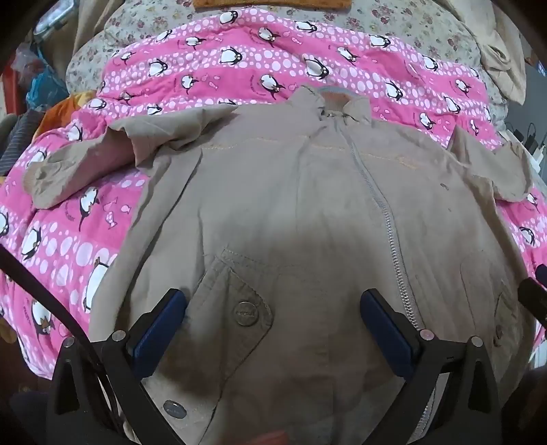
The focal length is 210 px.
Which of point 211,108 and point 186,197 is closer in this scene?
point 186,197

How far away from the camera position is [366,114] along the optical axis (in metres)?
0.31

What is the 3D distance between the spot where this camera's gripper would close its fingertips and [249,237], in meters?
0.04

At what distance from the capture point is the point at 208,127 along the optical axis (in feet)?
0.81

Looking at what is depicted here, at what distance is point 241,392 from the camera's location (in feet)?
0.27

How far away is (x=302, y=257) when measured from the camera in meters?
0.14

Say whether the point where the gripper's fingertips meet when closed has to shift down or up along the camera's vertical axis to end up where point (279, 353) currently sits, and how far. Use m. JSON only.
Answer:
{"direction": "down", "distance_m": 0.031}

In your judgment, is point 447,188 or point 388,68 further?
point 388,68

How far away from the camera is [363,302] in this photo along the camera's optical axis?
0.10 metres

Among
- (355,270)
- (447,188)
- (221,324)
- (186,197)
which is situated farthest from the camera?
(447,188)

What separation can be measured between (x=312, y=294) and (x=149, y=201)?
134 millimetres

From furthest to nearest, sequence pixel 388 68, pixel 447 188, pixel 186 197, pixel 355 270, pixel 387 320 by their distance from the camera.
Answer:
pixel 388 68 → pixel 447 188 → pixel 186 197 → pixel 355 270 → pixel 387 320

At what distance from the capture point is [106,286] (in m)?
0.09

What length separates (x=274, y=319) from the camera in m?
0.11

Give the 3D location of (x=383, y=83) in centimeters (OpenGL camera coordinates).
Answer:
(24.1, 32.2, -33.4)

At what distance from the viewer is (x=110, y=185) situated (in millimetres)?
184

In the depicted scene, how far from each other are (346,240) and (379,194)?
0.07 metres

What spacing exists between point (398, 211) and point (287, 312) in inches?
5.15

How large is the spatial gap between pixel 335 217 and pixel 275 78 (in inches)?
14.23

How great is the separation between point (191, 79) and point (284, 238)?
0.43 meters

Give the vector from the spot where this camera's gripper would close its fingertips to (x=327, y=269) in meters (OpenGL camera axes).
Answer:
(0.035, 0.010, -0.001)

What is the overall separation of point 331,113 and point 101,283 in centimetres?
40.5

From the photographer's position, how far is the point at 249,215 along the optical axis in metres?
0.15

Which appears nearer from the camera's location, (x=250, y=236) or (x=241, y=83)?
(x=250, y=236)

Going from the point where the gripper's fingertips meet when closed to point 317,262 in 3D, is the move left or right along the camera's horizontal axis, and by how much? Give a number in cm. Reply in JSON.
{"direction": "right", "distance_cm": 2.9}

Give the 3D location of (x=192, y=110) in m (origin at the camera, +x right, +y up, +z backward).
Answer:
(-0.088, 0.131, -0.192)

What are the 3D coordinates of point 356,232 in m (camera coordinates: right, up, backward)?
(0.062, -0.002, -0.148)
